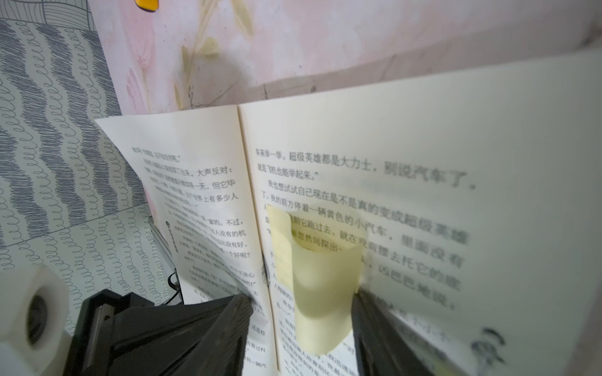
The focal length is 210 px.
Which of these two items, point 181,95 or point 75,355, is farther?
point 181,95

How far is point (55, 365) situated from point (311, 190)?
0.512 ft

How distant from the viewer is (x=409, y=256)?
73mm

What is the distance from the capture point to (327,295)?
0.308ft

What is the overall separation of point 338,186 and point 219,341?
0.065 metres

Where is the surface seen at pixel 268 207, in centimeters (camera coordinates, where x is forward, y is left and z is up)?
(12.4, 1.7, -1.2)

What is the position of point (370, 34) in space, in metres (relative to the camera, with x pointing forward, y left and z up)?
(0.074, -0.026, 0.049)

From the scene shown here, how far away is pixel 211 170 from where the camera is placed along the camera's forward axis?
11.8cm

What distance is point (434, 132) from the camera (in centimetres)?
5.9

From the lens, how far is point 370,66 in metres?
0.077

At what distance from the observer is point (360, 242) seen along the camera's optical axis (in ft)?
0.283

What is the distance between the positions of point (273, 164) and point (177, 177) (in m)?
0.065

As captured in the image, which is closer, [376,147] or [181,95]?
[376,147]

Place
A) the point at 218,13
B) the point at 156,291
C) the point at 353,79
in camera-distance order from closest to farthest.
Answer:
1. the point at 353,79
2. the point at 218,13
3. the point at 156,291

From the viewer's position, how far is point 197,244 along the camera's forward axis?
0.165 m

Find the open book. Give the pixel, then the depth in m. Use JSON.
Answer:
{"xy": [202, 195], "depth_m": 0.126}

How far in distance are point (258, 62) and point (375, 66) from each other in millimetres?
68

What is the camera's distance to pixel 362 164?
0.251 ft
